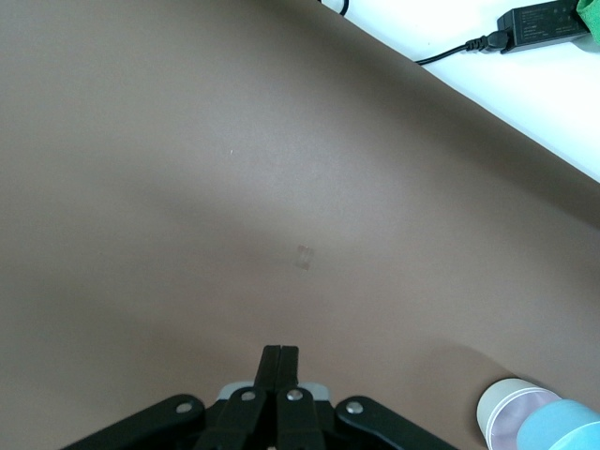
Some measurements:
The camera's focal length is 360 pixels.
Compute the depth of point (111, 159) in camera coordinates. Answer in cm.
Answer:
43.9 cm
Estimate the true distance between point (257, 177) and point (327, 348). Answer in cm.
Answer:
24.5 cm
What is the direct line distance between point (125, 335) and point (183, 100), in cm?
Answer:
30.6 cm
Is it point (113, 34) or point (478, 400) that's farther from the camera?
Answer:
point (478, 400)
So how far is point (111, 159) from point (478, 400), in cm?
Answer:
59.4 cm
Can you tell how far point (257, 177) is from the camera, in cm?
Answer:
45.5 cm
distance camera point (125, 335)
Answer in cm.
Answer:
46.7 cm
